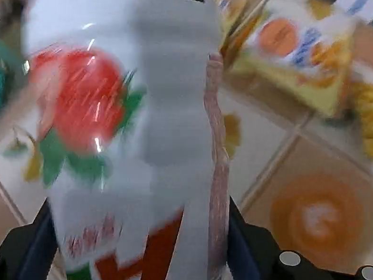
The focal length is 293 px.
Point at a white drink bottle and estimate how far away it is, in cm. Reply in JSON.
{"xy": [129, 159], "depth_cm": 7.7}
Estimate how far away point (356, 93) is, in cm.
17.4
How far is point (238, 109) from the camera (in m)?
0.21
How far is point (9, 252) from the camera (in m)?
0.08
